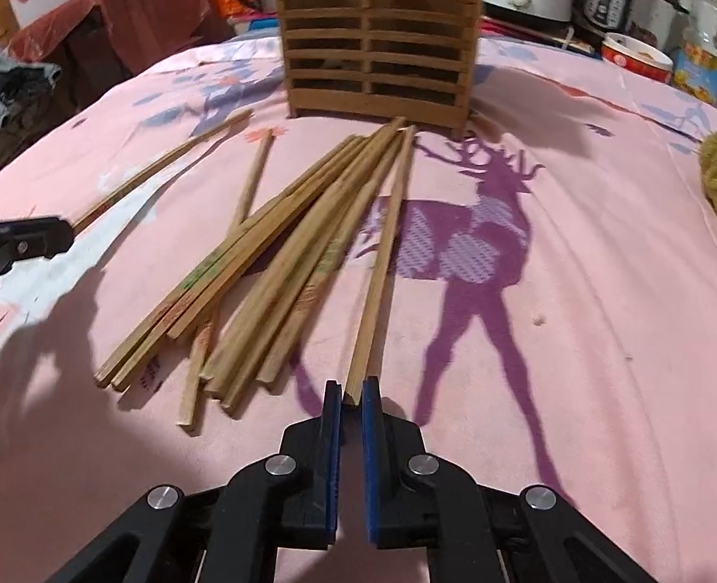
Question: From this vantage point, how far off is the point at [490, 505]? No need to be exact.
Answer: Roughly 0.07m from the viewpoint.

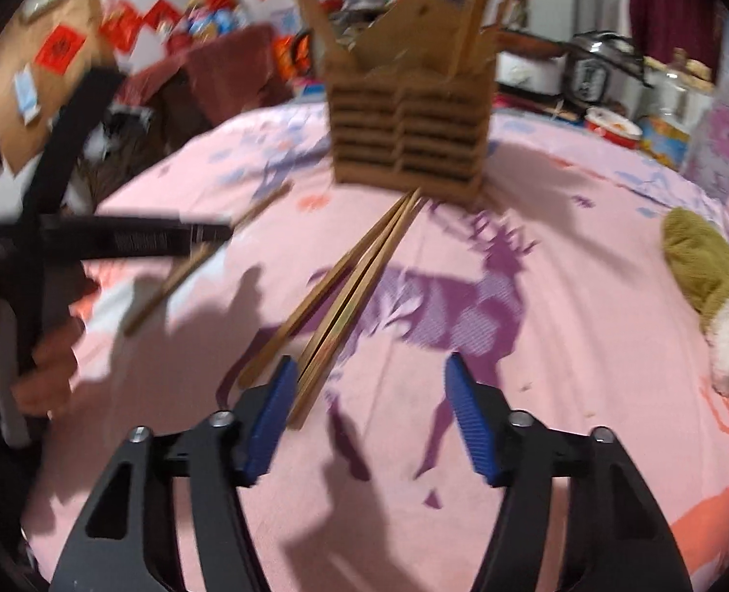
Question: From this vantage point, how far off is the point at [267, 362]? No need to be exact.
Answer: Roughly 0.16m from the viewpoint.

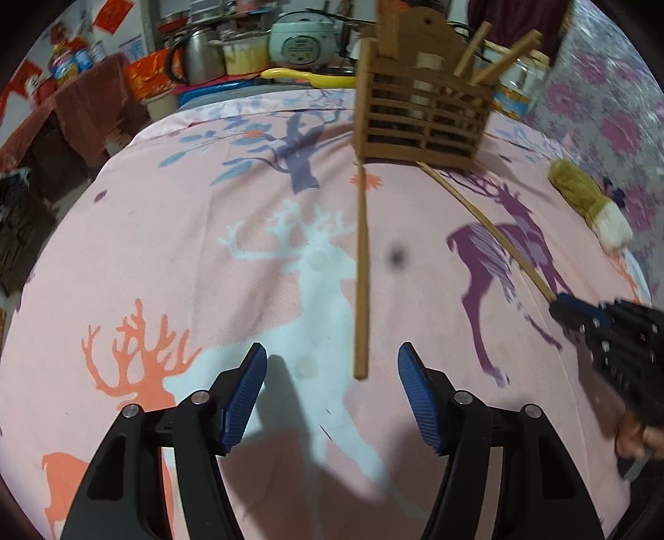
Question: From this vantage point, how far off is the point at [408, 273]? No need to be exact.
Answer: Roughly 0.17m from the viewpoint.

